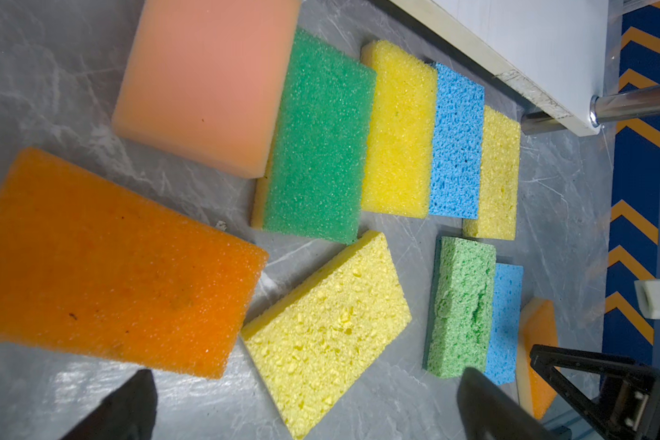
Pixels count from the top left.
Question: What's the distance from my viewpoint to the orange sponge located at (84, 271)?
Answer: 13.1 centimetres.

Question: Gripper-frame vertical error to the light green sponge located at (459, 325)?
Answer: Down by 12.7 centimetres.

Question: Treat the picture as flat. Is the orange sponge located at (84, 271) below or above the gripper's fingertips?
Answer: Above.

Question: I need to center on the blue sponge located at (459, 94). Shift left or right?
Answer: Right.

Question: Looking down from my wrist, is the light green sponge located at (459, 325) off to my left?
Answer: No.

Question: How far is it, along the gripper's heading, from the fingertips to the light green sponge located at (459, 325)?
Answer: 14.5 centimetres.

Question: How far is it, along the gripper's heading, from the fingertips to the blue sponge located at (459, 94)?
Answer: 23.0 centimetres.

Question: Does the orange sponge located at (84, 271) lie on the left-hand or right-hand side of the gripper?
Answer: Left.

